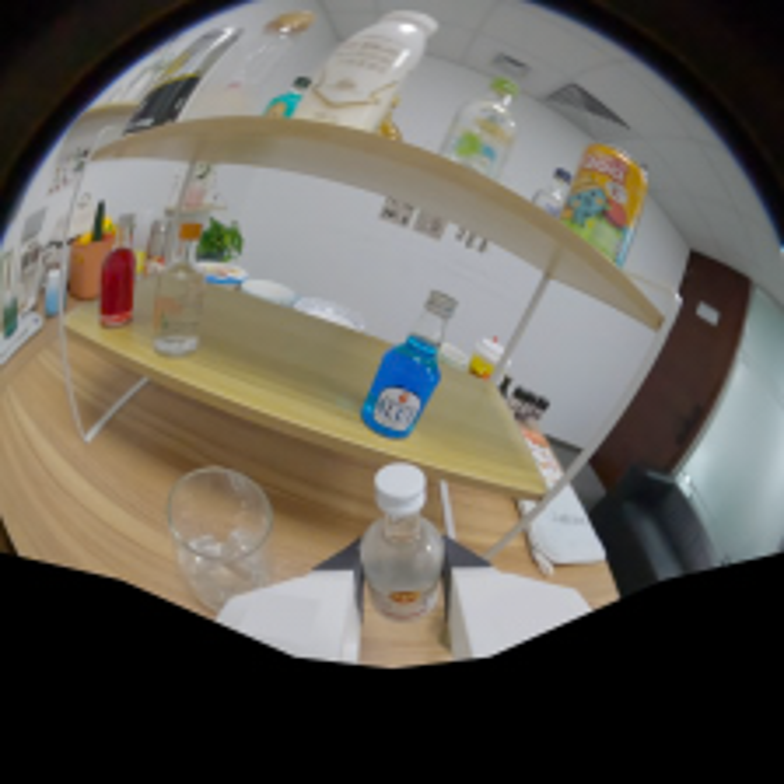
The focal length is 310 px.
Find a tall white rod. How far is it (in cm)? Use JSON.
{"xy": [631, 386], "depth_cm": 16.4}
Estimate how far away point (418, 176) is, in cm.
13.6
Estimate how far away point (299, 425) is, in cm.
18.4
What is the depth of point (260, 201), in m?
1.578
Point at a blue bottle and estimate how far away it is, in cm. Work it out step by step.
Location: (407, 376)
Opposite edges: (379, 433), (447, 295)
Apparent size = √((447 - 379)² + (433 - 295)²) = 154 px
Real size ≈ 9.9 cm
Depth = focal length × real size / apparent size = 310 × 9.9 / 154 = 19.9 cm
